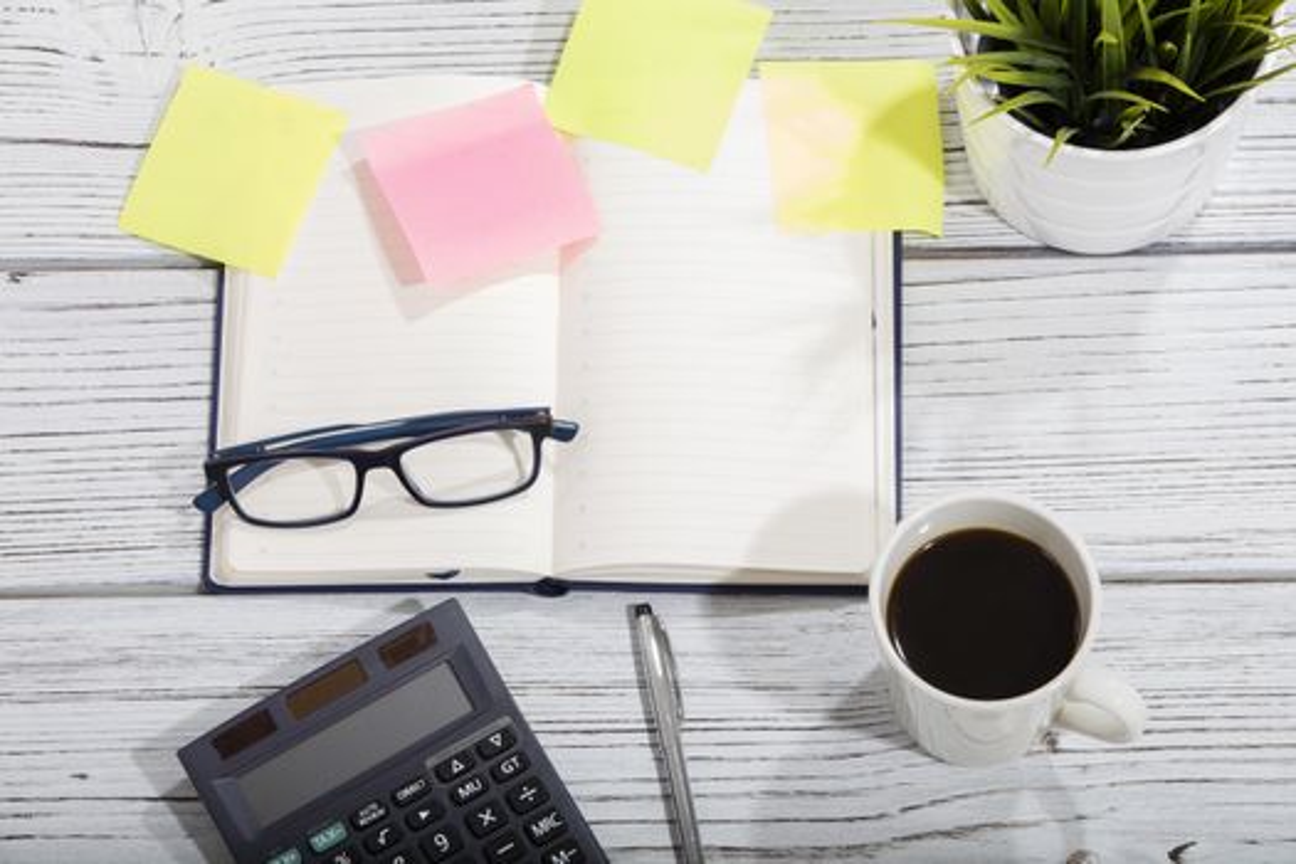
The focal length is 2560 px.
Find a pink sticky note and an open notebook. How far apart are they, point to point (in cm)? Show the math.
Pink sticky note: at (480, 186), depth ≈ 104.6 cm
Open notebook: at (603, 344), depth ≈ 102.3 cm
Gap across the image ≈ 8.3 cm
Depth gap = 104.6 - 102.3 = 2.3 cm
Distance = sqrt(gap across the image^2 + depth gap^2) = sqrt(8.3^2 + 2.3^2) = 8.6 cm
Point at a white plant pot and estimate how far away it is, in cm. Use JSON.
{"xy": [1092, 178], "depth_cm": 95.9}
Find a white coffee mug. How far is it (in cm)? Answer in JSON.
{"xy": [1015, 714], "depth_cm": 91.2}
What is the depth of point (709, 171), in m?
1.036
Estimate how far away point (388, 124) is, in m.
1.055
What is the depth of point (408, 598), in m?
1.019
